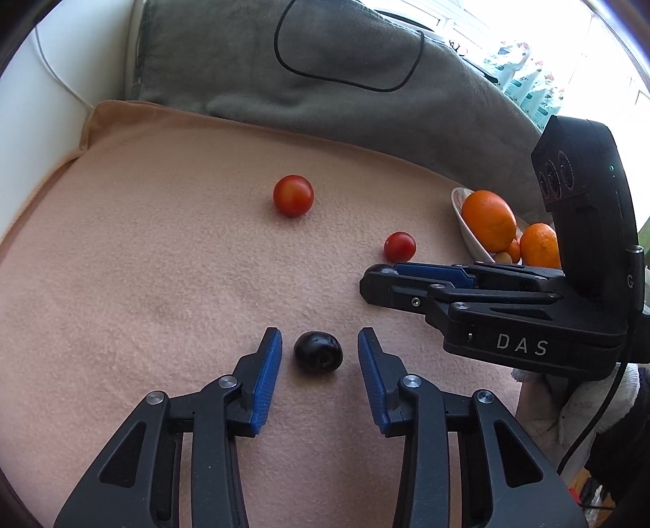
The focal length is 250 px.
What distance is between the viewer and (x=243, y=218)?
6.70 inches

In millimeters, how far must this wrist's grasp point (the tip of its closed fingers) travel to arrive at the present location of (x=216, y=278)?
67

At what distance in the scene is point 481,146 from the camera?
0.27 meters

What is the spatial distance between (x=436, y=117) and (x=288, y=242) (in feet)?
0.80

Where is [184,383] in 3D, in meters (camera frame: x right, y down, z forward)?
(-0.062, 0.052, 0.093)

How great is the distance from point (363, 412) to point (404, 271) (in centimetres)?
9.4

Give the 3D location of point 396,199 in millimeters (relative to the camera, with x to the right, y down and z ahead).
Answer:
(82, -76, 254)

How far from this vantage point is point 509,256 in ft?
0.71

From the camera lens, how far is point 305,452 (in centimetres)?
9.0

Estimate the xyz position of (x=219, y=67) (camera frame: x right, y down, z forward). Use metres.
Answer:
(-0.116, -0.233, 0.199)

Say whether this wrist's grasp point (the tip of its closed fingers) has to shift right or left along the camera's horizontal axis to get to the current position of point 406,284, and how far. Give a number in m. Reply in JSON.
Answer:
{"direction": "right", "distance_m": 0.046}

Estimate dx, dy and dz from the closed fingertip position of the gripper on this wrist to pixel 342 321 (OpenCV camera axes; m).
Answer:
(0.013, -0.004, 0.013)

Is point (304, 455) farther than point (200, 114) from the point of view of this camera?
No

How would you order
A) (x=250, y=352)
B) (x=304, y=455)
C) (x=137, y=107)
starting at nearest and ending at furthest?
(x=304, y=455), (x=250, y=352), (x=137, y=107)

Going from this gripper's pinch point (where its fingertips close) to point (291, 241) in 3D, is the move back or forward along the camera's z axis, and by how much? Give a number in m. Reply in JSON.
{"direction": "forward", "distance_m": 0.041}

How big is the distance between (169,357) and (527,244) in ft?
1.11

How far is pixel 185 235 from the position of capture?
0.14m

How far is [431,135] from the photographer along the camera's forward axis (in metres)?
0.26

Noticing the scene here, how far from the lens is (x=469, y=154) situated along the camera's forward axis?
28.9cm

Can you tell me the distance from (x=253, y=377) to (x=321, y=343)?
0.128ft

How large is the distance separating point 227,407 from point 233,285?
80 millimetres

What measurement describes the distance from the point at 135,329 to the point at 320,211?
15.9cm

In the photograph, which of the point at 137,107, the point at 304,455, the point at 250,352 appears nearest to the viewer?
the point at 304,455

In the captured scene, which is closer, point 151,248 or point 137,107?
point 151,248

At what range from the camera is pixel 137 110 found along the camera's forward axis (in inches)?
7.19

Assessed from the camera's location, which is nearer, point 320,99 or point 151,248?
point 151,248

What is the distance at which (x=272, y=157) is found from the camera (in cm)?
23.3
